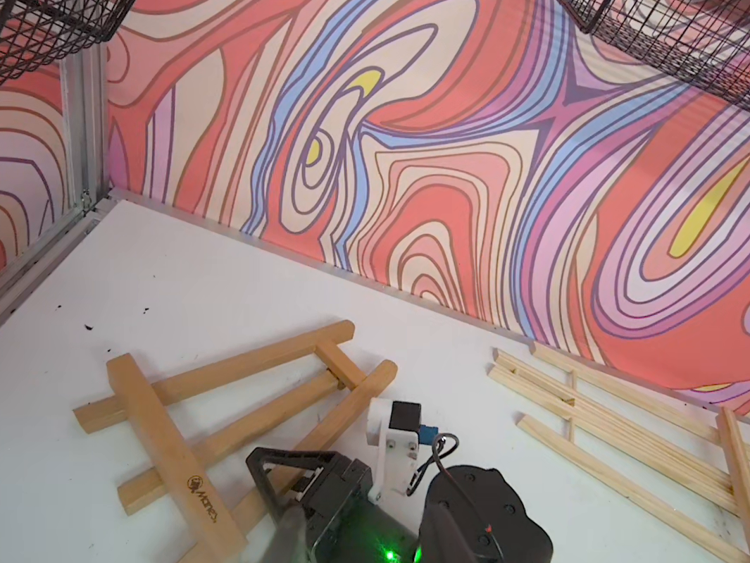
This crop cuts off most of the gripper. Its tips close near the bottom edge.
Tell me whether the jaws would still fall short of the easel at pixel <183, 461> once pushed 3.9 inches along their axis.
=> yes
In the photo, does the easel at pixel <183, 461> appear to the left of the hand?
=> yes
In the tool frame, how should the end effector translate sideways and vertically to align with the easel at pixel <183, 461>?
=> left 5.5 inches, down 7.8 inches
